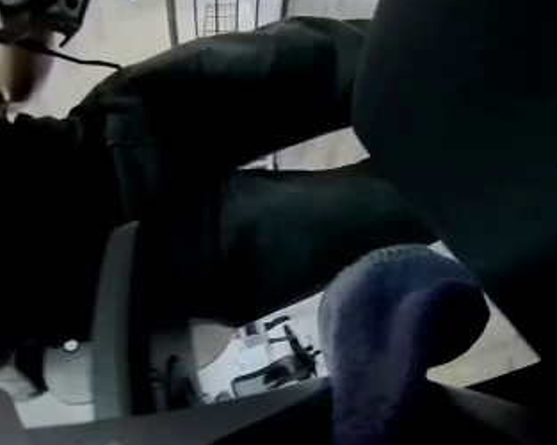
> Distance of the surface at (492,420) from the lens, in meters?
0.043 m
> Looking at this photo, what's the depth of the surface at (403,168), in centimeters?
14.4 cm
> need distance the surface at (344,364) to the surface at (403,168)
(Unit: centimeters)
11.4 cm
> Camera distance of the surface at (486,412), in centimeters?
4.8 cm
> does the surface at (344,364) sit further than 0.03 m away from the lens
yes
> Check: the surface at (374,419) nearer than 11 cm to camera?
yes
